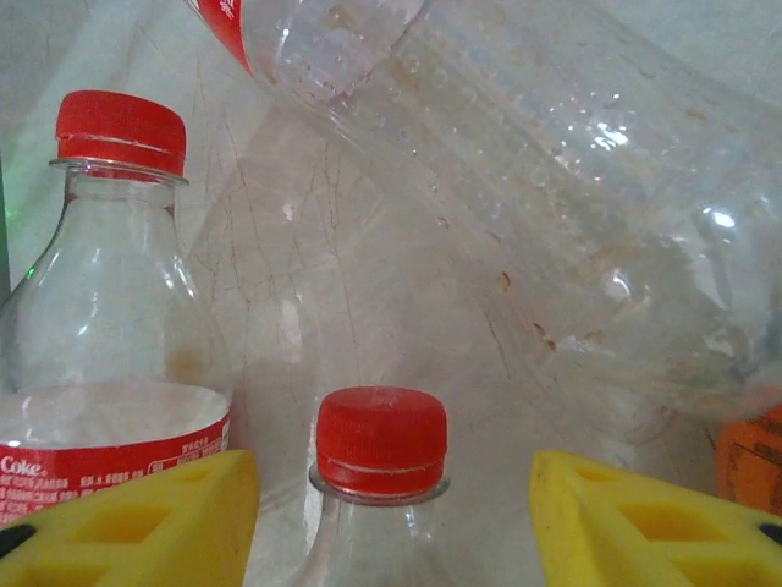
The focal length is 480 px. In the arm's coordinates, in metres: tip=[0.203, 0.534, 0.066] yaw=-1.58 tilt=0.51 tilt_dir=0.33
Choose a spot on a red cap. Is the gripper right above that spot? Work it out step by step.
Red cap: pixel (381, 442)
Going straight down, the gripper lands at: (397, 468)
Error right in the image ≈ -0.003 m
Error up in the image ≈ 0.004 m
Image right, in the arm's axes = (cos(yaw), sin(yaw)) = (cos(-1.58), sin(-1.58)) = (-0.009, -1.000)
Image up, in the arm's axes = (-sin(yaw), cos(yaw)) = (1.000, -0.009)
Move = error right * image right + error up * image up = -0.003 * (-0.009, -1.000) + 0.004 * (1.000, -0.009) = (0.004, 0.003) m
Goal = tip + move = (0.203, 0.534) + (0.004, 0.003) = (0.207, 0.537) m
Distance to move = sqrt(0.004^2 + 0.003^2) = 0.005 m
Lined up (within 0.02 m)? 0.005 < 0.02, so yes
